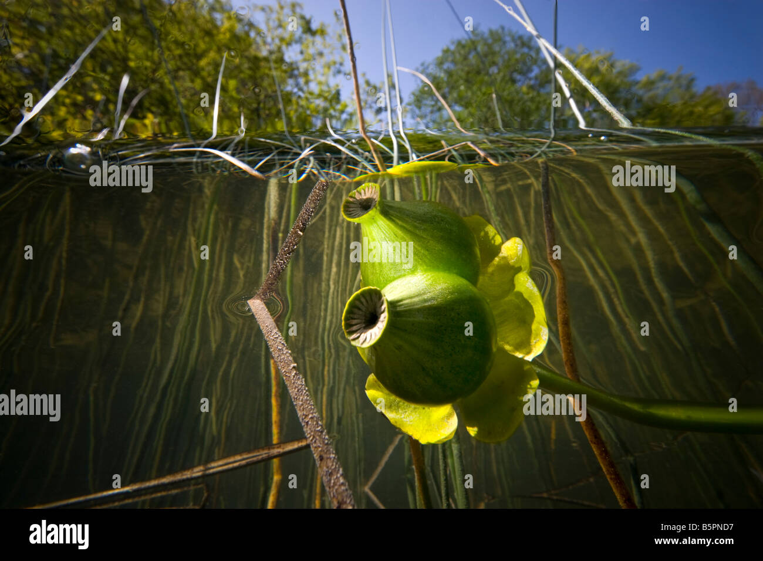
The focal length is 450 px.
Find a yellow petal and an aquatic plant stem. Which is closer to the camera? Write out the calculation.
Yellow petal: at (515, 301), depth ≈ 12.7 cm
Aquatic plant stem: at (571, 352), depth ≈ 19.0 cm
Compare the depths: 12.7 < 19.0
Closer: yellow petal
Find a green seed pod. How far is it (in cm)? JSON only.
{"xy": [424, 335], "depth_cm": 10.2}
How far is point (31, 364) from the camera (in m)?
0.280
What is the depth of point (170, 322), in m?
0.267
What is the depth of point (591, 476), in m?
0.231
